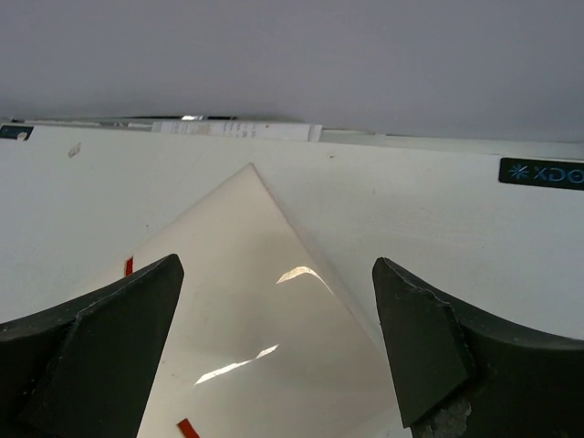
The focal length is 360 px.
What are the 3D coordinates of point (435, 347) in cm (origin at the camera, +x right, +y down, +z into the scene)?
(3.6, 3.1, 8.9)

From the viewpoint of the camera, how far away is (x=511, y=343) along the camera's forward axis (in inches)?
2.42

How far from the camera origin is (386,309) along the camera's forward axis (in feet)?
0.43

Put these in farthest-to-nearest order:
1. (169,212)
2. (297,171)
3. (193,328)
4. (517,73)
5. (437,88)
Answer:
1. (169,212)
2. (297,171)
3. (437,88)
4. (517,73)
5. (193,328)

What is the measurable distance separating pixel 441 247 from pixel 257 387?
0.30m

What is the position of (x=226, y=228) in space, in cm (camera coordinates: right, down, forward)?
(-4.0, 0.2, 21.8)

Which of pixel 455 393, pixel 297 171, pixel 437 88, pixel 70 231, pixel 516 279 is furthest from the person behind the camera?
pixel 70 231

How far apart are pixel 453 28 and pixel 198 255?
1.015 ft

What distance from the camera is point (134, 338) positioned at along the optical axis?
10.4 cm

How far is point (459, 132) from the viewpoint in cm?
46.5

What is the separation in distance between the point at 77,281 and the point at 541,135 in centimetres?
69.4

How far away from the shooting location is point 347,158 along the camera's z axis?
496 mm

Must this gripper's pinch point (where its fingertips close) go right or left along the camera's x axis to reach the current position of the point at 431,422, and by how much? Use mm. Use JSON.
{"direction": "right", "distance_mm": 42}

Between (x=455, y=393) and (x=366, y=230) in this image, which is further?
(x=366, y=230)

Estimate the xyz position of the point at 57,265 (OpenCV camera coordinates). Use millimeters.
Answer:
(-395, 70, 596)

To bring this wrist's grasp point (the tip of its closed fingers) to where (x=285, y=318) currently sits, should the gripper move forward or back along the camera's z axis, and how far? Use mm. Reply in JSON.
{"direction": "forward", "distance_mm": 44}

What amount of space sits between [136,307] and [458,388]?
8.7 cm

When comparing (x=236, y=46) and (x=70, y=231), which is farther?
(x=70, y=231)

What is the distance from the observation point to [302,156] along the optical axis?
51.9 cm

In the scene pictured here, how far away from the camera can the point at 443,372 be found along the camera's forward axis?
8.4 cm

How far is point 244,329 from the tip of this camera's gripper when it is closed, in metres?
0.06

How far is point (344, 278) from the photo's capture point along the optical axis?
440 millimetres

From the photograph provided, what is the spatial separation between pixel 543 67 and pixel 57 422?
1.452ft

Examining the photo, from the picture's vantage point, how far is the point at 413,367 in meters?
0.10

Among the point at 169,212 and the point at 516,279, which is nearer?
the point at 516,279

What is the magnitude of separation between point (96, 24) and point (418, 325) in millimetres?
530

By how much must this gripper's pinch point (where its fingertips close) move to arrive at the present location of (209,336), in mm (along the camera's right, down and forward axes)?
(-40, 45, 48)
